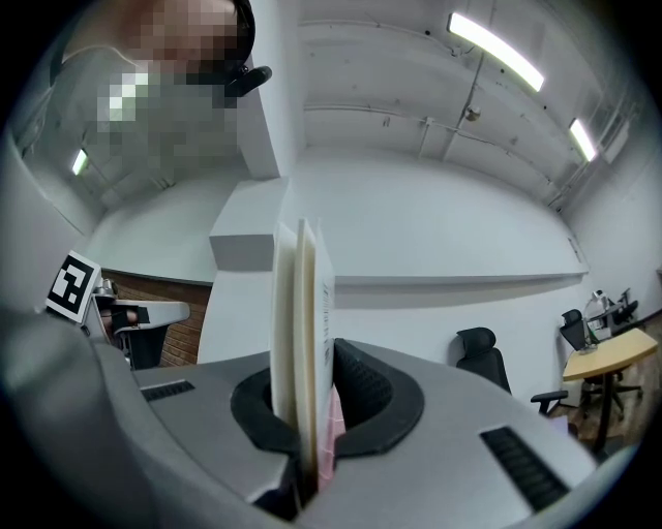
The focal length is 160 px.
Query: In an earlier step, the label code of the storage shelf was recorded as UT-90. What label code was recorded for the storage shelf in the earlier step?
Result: UT-90
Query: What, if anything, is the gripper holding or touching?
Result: Thin, book-like items with pale edges
Query: Which is nearer in depth, point (368, 207) or point (445, 165)?
Result: point (368, 207)
Query: Which is farther away in this picture, point (465, 349) or the notebook at pixel (301, 309)?
Result: point (465, 349)
Query: Please verify whether the lens is less than 14 inches from point (250, 303). Return a boolean.
Result: False
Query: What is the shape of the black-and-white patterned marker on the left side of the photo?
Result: The marker is square.
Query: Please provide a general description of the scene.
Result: The photo shows a wide, fisheye view of a white-walled indoor room with bright ceiling lights and exposed pipes. A grey and black gripper occupies the foreground, while black office chairs and a light wooden table stand to the right. Part of a person, with the face pixelated, is visible at the upper left.
Query: Which of point (232, 183) and point (276, 132) is at the greater distance from the camera?
Result: point (232, 183)
